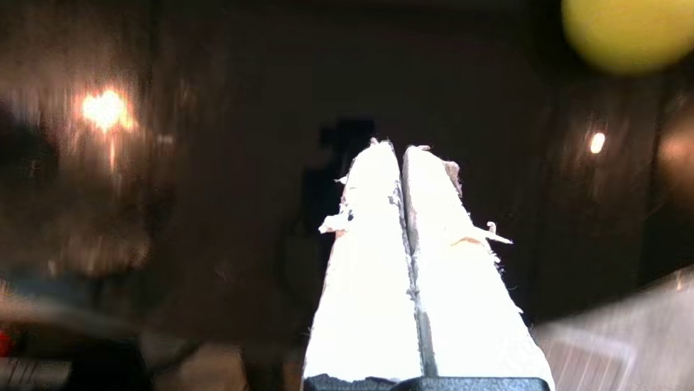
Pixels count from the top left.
### In this photo, does pixel x=294, y=335 lie less than 64cm from the point the shot was taken from?
Yes

### Can you estimate how far pixel x=501, y=167 is from pixel x=89, y=210?
22.8cm

### Find the depth of pixel x=89, y=210.
25.1cm

### How far does pixel x=49, y=55 lie from the point of view of this shot?
24.6cm

### Please report the distance between the lens and pixel x=501, y=167.
25.4cm

### What's the distance from my viewpoint to pixel x=22, y=276?
25.3cm

### From the camera's point of view, is pixel x=140, y=3 more than 40cm away?
No

